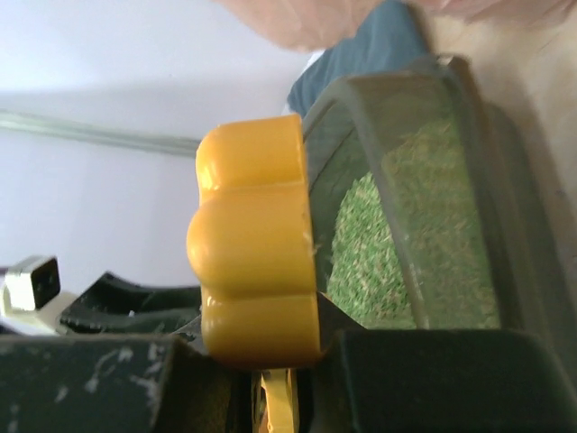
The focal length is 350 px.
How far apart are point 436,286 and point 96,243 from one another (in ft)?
2.815

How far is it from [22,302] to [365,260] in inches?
12.21

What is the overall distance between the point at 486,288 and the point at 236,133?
0.132 metres

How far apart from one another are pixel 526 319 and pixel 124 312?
0.364 m

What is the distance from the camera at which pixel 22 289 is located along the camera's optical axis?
310 mm

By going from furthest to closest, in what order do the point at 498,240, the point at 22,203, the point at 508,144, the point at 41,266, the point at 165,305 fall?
1. the point at 22,203
2. the point at 165,305
3. the point at 41,266
4. the point at 508,144
5. the point at 498,240

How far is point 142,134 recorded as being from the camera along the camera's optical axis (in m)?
0.914

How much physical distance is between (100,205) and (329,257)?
2.252 feet

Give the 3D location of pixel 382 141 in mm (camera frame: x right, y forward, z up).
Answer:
(46, 173, 38)

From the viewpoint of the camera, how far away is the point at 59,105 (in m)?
0.797

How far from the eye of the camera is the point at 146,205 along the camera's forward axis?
2.921ft

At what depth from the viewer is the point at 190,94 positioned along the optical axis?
2.486 ft

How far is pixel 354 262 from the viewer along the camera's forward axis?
0.335 m

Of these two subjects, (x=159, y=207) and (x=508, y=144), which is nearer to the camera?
(x=508, y=144)

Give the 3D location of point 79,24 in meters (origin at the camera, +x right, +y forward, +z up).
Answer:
(-0.346, 0.580, 0.323)

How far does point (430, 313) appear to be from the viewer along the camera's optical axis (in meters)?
0.145

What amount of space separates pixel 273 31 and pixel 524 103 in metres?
0.159

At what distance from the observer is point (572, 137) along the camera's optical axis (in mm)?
187

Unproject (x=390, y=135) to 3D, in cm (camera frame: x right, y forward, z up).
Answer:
(5.0, 17.4, 4.1)

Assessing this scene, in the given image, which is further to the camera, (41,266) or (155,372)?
(41,266)

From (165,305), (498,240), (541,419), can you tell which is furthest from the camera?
(165,305)

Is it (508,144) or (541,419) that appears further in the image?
(508,144)

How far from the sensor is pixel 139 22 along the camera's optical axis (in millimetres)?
573
